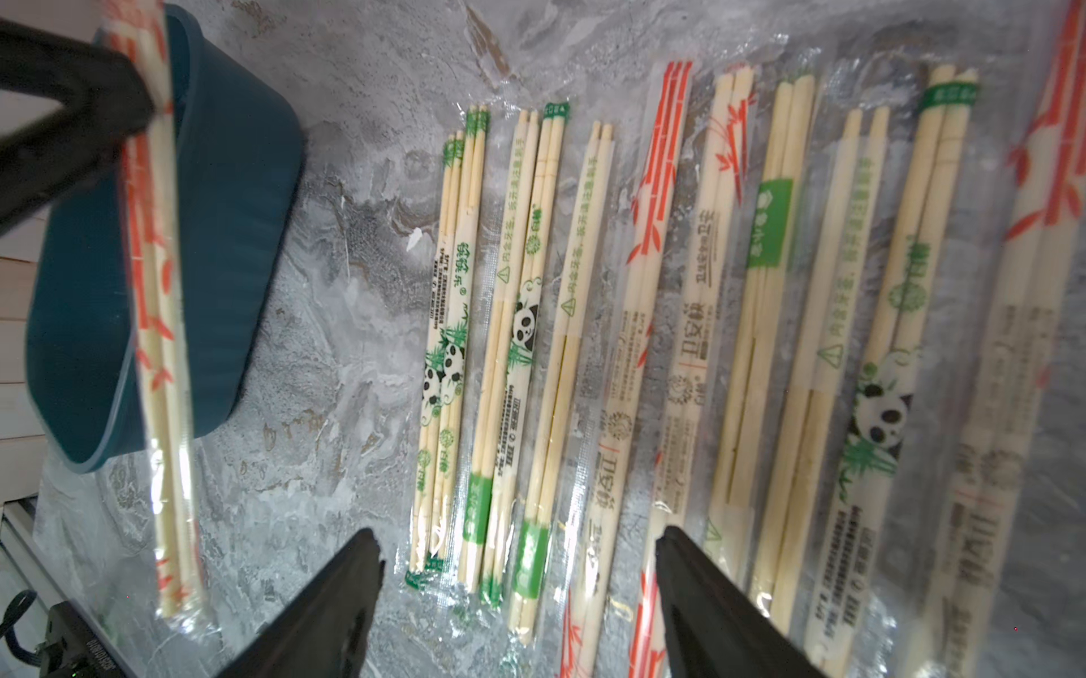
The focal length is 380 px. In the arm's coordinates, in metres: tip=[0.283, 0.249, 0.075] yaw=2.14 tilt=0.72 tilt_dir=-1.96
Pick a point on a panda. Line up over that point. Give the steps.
Panda: pixel (880, 411)
Going straight down, the gripper lands at: (590, 492)
Gap right in the picture ≈ 0.086 m
Gap up in the picture ≈ 0.033 m
Picture right, in the arm's axes = (cos(yaw), sin(yaw)) = (cos(2.14), sin(2.14)) = (-0.539, 0.842)
Picture up, in the arm's axes = (-sin(yaw), cos(yaw)) = (-0.842, -0.539)
Move = gap right * picture right + gap up * picture up = 0.086 * (-0.539, 0.842) + 0.033 * (-0.842, -0.539) = (-0.074, 0.055) m
New position = tip + move = (0.283, 0.249) + (-0.074, 0.055) = (0.209, 0.304) m
Distance to move = sqrt((-0.074)^2 + 0.055^2) = 0.092 m
Lined up before the move (within 0.02 m)? 0.092 >= 0.02, so no
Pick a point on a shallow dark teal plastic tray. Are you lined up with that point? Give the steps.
Shallow dark teal plastic tray: pixel (239, 135)
Going straight down, the gripper lands at: (590, 492)
Gap right in the picture ≈ -0.181 m
Gap up in the picture ≈ 0.161 m
Picture right, in the arm's axes = (cos(yaw), sin(yaw)) = (cos(2.14), sin(2.14)) = (-0.539, 0.842)
Picture up, in the arm's axes = (-sin(yaw), cos(yaw)) = (-0.842, -0.539)
Move = gap right * picture right + gap up * picture up = -0.181 * (-0.539, 0.842) + 0.161 * (-0.842, -0.539) = (-0.038, -0.239) m
New position = tip + move = (0.283, 0.249) + (-0.038, -0.239) = (0.245, 0.010) m
Distance to move = sqrt((-0.038)^2 + (-0.239)^2) = 0.242 m
Lined up (within 0.02 m)? 0.242 >= 0.02, so no
